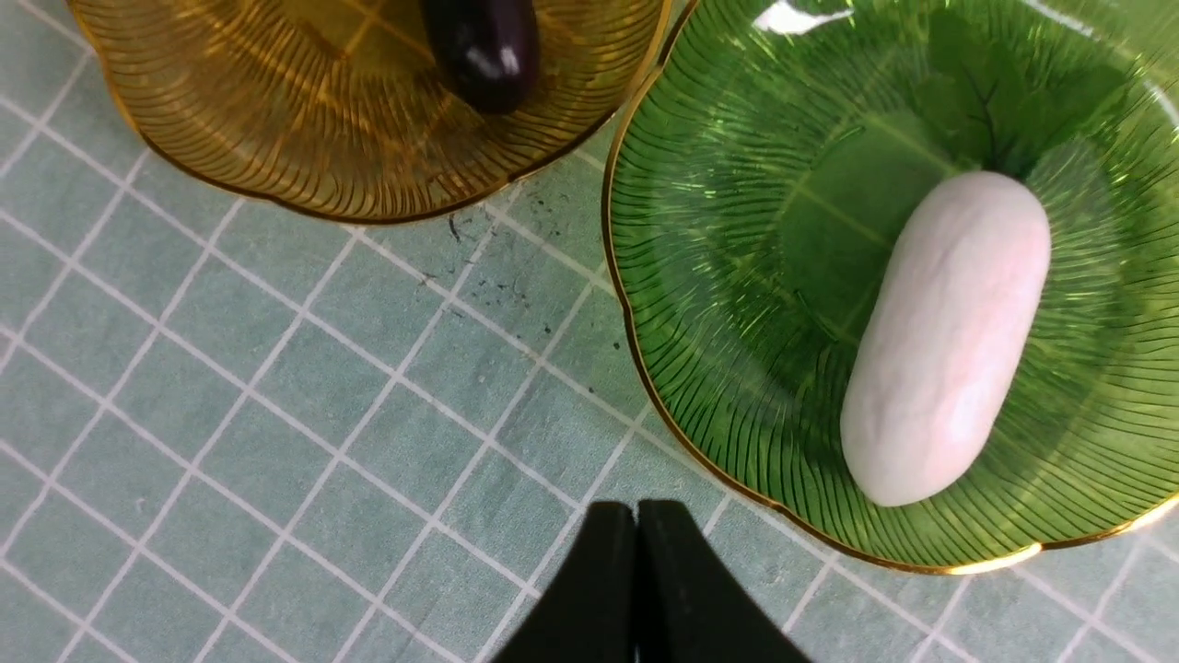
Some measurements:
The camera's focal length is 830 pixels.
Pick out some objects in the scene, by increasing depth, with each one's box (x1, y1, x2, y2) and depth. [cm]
- white radish: [840, 172, 1051, 506]; 29.3 cm
- dark purple eggplant: [420, 0, 540, 114]; 31.9 cm
- green glass plate: [603, 0, 1179, 573]; 34.5 cm
- amber glass plate: [69, 0, 671, 224]; 35.6 cm

